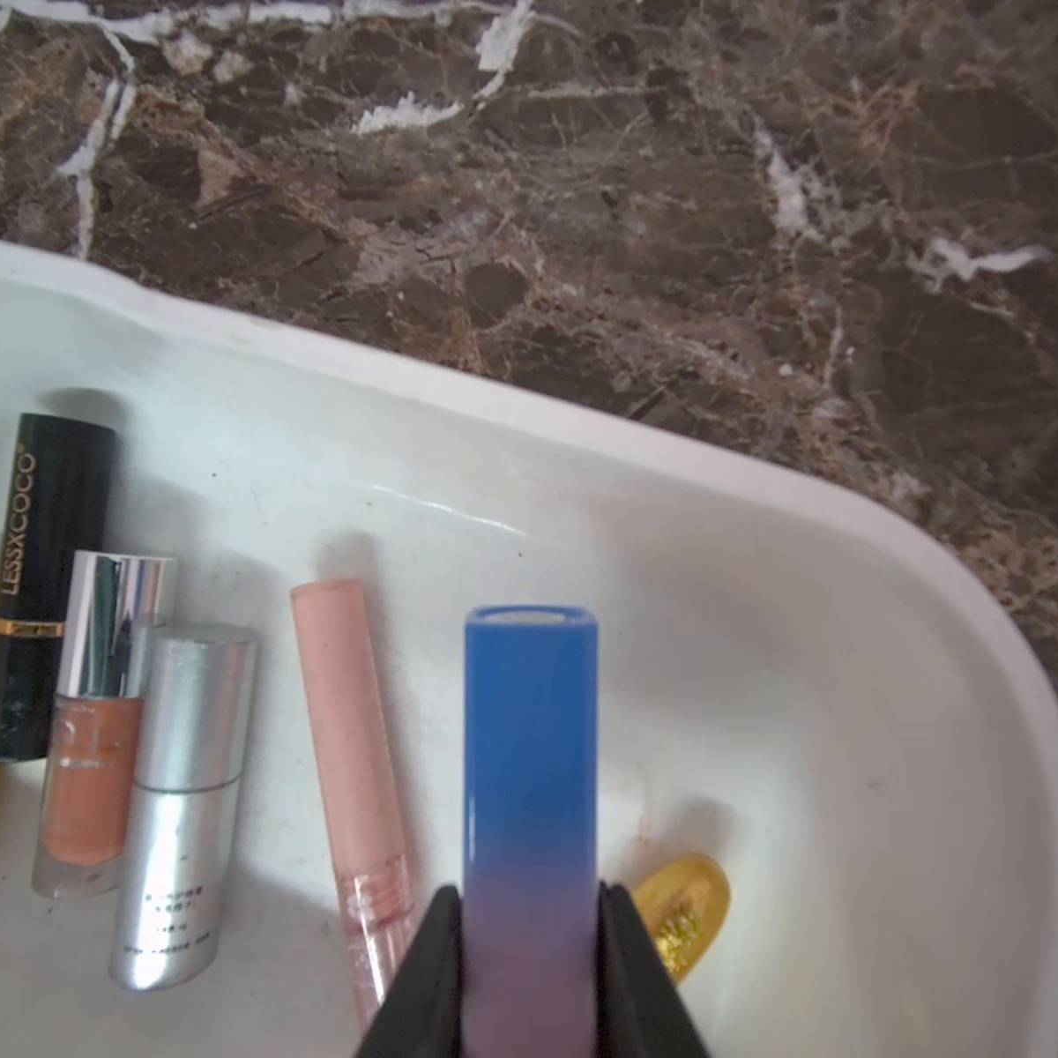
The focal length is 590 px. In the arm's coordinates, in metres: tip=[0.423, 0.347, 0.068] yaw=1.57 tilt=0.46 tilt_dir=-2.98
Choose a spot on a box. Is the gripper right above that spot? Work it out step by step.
Box: at (877, 587)
Spot straight below the gripper: (530, 869)
Gap right in the picture ≈ 0.053 m
Gap up in the picture ≈ 0.043 m
Picture right, in the arm's axes = (cos(yaw), sin(yaw)) = (cos(1.57), sin(1.57)) = (0.001, 1.000)
Picture up, in the arm's axes = (-sin(yaw), cos(yaw)) = (-1.000, 0.001)
Move = gap right × picture right + gap up × picture up = 0.053 × (0.001, 1.000) + 0.043 × (-1.000, 0.001) = (-0.043, 0.053) m
Goal = tip + move = (0.423, 0.347) + (-0.043, 0.053) = (0.380, 0.400) m
Distance to move = √((-0.043)² + 0.053²) = 0.068 m
Lined up (within 0.02 m)? 0.068 ≥ 0.02, so no
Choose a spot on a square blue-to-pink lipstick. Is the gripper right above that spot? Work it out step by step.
Square blue-to-pink lipstick: at (531, 733)
Spot straight below the gripper: (530, 869)
Gap right in the picture ≈ 0.001 m
Gap up in the picture ≈ 0.025 m
Picture right, in the arm's axes = (cos(yaw), sin(yaw)) = (cos(1.57), sin(1.57)) = (0.001, 1.000)
Picture up, in the arm's axes = (-sin(yaw), cos(yaw)) = (-1.000, 0.001)
Move = gap right × picture right + gap up × picture up = 0.001 × (0.001, 1.000) + 0.025 × (-1.000, 0.001) = (-0.025, 0.001) m
Goal = tip + move = (0.423, 0.347) + (-0.025, 0.001) = (0.398, 0.348) m
Distance to move = √((-0.025)² + 0.001²) = 0.025 m
Lined up (within 0.02 m)? 0.025 ≥ 0.02, so no
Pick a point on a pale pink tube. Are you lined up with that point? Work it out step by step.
Pale pink tube: at (346, 733)
Spot straight below the gripper: (530, 869)
Gap right in the picture ≈ -0.047 m
Gap up in the picture ≈ 0.006 m
Picture right, in the arm's axes = (cos(yaw), sin(yaw)) = (cos(1.57), sin(1.57)) = (0.001, 1.000)
Picture up, in the arm's axes = (-sin(yaw), cos(yaw)) = (-1.000, 0.001)
Move = gap right × picture right + gap up × picture up = -0.047 × (0.001, 1.000) + 0.006 × (-1.000, 0.001) = (-0.006, -0.047) m
Goal = tip + move = (0.423, 0.347) + (-0.006, -0.047) = (0.417, 0.300) m
Distance to move = √((-0.006)² + (-0.047)²) = 0.047 m
Lined up (within 0.02 m)? 0.047 ≥ 0.02, so no
